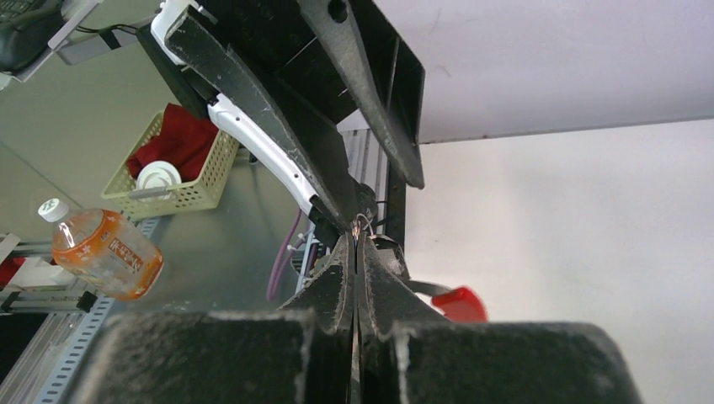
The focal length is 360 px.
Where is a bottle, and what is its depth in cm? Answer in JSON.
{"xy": [103, 250], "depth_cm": 52.8}
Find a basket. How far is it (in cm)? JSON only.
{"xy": [194, 195], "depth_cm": 68.3}
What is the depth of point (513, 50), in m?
0.621
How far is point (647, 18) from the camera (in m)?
0.561
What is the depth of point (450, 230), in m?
0.580
